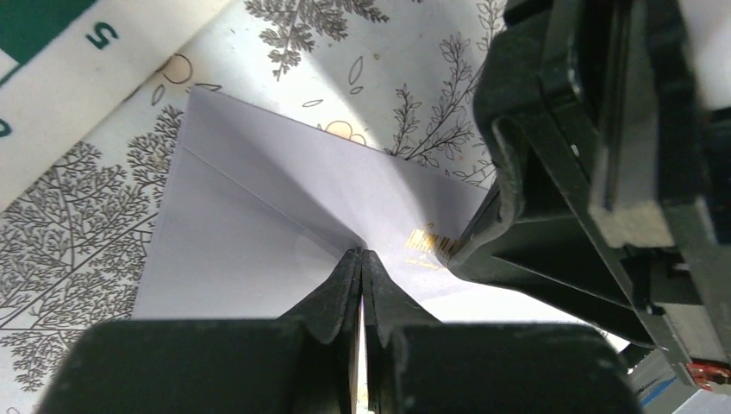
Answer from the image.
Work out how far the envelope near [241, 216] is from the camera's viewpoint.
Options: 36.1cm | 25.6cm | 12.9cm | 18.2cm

12.9cm

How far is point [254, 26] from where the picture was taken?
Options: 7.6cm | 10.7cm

10.7cm

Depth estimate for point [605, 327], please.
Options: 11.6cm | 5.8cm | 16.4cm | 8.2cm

11.6cm

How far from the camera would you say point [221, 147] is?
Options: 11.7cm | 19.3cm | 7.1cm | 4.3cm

11.7cm

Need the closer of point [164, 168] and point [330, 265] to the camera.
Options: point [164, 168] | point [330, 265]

point [164, 168]

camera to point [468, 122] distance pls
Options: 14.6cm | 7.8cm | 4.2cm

14.6cm

